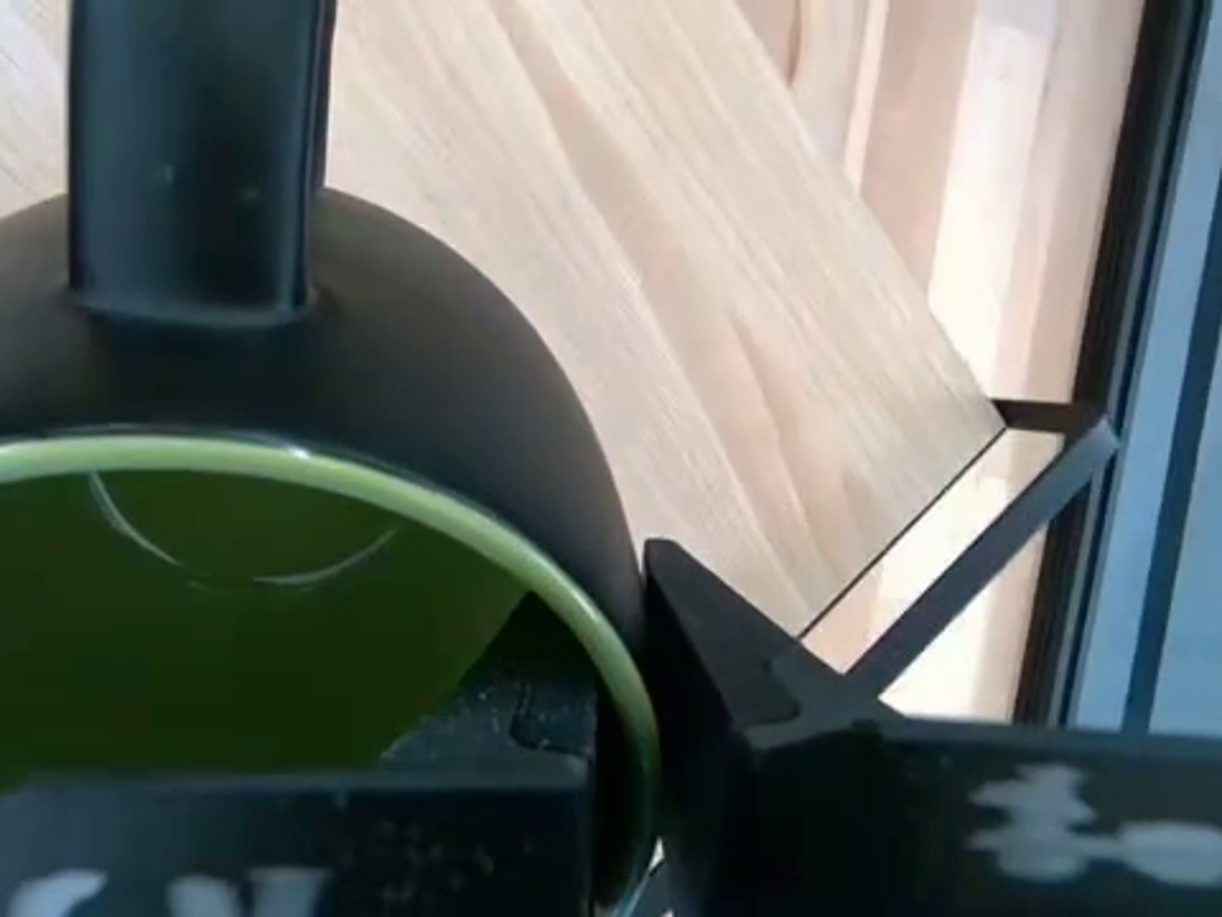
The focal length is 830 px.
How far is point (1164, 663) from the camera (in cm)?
44.6
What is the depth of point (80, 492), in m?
0.128
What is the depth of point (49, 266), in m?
0.078
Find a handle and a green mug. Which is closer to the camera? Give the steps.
Handle: at (199, 154), depth: about 6.9 cm
Green mug: at (212, 587), depth: about 13.9 cm
Compare the depths: 6.9 < 13.9
Closer: handle
